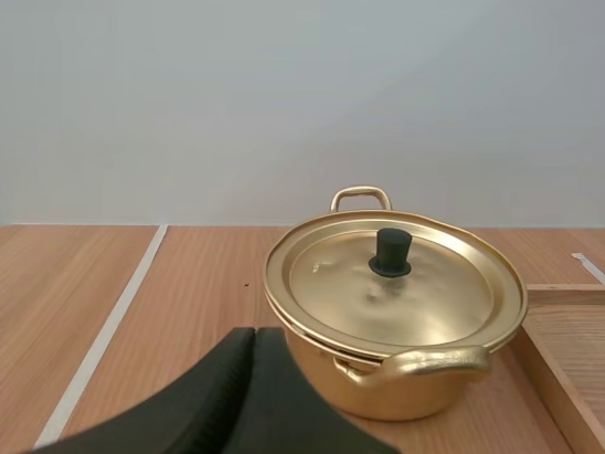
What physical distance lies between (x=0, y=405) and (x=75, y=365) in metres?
0.048

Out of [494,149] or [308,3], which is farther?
[494,149]

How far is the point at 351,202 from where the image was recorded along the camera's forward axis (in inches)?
19.01

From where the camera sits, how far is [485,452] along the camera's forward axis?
24.6cm

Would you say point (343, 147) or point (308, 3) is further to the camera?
point (343, 147)

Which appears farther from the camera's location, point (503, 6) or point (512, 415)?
point (503, 6)

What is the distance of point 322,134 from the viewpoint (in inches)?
17.57

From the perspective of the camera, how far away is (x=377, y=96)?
1.406 ft

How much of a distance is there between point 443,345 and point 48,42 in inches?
16.88

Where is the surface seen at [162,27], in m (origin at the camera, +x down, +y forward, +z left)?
(-0.184, 0.397, 0.128)

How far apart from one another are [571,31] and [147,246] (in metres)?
0.465

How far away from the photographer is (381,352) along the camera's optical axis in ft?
0.704

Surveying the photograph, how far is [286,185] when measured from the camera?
1.555 feet

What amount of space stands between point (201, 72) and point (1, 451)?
0.337 metres

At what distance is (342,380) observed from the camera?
0.239m

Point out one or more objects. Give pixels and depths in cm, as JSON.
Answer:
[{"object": "small black knob", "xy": [390, 251], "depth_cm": 26.9}]

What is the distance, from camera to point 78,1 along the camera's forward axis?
386mm

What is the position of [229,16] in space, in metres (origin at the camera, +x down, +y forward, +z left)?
(-0.191, 0.393, 0.067)
